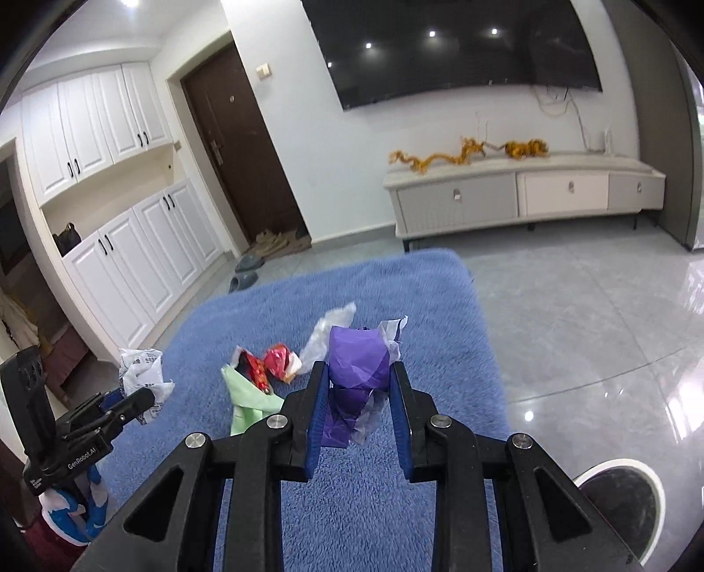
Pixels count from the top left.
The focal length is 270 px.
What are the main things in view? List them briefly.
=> Gripper, crumpled wrappers, fuzzy surface, cabinets, door, TV, slippers, trash bin
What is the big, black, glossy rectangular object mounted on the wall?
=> A television
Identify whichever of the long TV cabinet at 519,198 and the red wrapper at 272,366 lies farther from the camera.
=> the long TV cabinet
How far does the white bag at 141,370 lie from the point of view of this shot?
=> approx. 6.8 inches
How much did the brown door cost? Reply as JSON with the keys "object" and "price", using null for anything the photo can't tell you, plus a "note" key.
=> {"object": "brown door", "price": null, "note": "The price can't be told from the photo."}
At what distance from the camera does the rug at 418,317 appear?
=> approx. 12.6 inches
